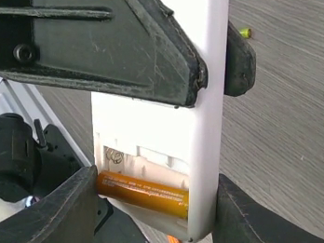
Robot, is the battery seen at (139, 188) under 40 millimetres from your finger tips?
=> yes
